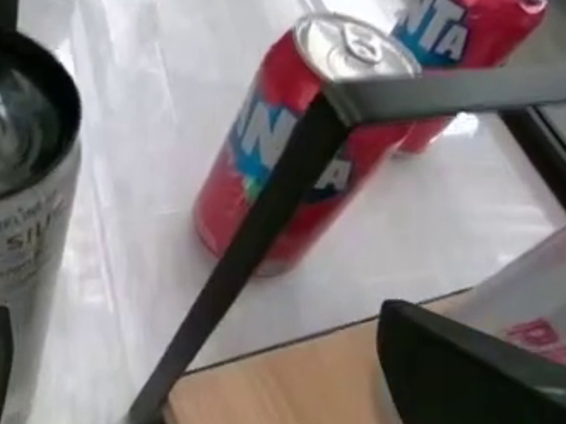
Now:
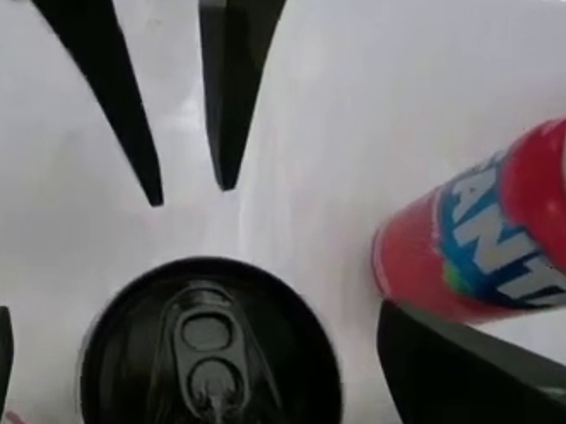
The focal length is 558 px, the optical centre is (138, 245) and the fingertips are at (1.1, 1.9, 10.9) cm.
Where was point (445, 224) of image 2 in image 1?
[236, 146]
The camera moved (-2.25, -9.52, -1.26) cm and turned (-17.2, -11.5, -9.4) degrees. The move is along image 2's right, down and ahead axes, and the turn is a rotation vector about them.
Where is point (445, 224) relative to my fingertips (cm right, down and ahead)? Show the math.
Match in image 1: (236, 146)
Lens distortion: small
Without the rotation = (236, 146) rotated by (17.2, 11.5, 9.4) degrees = (409, -24)
Shift in y = -24 - 224 = -248 px
Pixels from centre = -24 - 245 = -269 px
Depth = (focal length * move down - pixels from centre * move ahead) / shift = (558 * (-9.52) - (-269) * (-1.26)) / (-248) = (-5312.16 - 338.94) / (-248) = -5651.1 / (-248) = 22.8 cm
Right of the camera ~ 12.7 cm
Down from the camera ~ -0.8 cm
From the fingertips = (right, down, depth) - fingertips = (12.7, -0.8, 22.8) - (1.1, 1.9, 10.9) = (11.6, -2.7, 11.9) cm
Between the fingers? no
